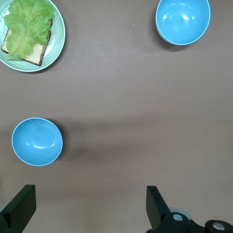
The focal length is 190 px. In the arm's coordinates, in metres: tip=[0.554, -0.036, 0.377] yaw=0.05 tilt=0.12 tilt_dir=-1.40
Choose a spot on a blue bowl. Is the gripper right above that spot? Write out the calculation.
Blue bowl: pixel (37, 141)
Spot straight below the gripper: (98, 113)
Offset right in the image: about -0.177 m
Offset up in the image: about -0.076 m
Image right, in the arm's axes = (cos(yaw), sin(yaw)) = (cos(0.05), sin(0.05)) = (0.999, 0.050)
Image up, in the arm's axes = (-sin(yaw), cos(yaw)) = (-0.050, 0.999)
Move = offset right * image right + offset up * image up = -0.177 * (0.999, 0.050) + (-0.076) * (-0.050, 0.999) = (-0.173, -0.085) m
New position = tip + move = (0.554, -0.036) + (-0.173, -0.085) = (0.381, -0.121) m
Distance to move = sqrt((-0.173)^2 + (-0.085)^2) = 0.193 m
Lined up (within 0.02 m)? 0.193 >= 0.02, so no
